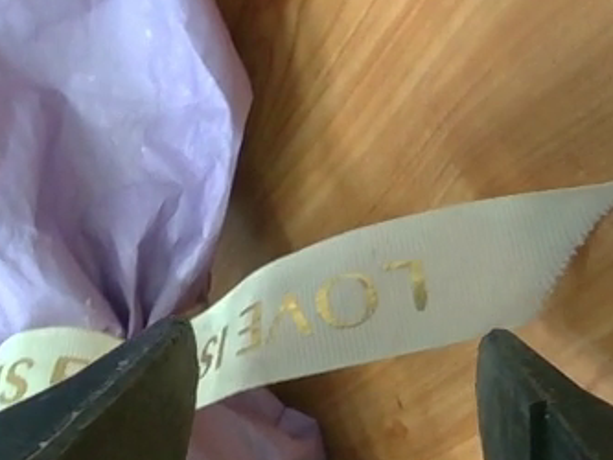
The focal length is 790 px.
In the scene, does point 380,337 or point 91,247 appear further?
point 91,247

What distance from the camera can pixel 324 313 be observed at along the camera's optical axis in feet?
0.496

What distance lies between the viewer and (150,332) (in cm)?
13.5

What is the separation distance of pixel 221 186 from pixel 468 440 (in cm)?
8.3

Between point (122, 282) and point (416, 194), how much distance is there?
0.076 meters

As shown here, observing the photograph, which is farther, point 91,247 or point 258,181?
point 258,181

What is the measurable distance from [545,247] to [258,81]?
10.3cm

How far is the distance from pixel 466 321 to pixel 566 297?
0.067ft

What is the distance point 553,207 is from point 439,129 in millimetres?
35

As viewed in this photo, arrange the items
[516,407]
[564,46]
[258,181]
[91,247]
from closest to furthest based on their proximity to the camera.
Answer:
[516,407], [564,46], [91,247], [258,181]

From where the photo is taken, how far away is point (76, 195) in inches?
7.63

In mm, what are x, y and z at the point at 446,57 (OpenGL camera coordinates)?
(28, 35, -158)

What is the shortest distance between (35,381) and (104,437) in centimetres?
7.9

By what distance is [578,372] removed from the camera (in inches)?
5.85

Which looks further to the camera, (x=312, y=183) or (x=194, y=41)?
(x=312, y=183)

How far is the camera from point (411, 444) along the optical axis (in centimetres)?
19.9

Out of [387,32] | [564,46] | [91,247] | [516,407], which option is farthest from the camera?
[91,247]

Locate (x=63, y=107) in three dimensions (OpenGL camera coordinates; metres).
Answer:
(-0.056, 0.029, -0.189)

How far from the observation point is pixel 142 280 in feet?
0.656

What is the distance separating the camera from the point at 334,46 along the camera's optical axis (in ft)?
0.611

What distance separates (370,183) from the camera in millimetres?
187

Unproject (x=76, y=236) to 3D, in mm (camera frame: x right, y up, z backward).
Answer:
(-55, -2, -195)

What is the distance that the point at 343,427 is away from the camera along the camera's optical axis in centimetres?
22.3
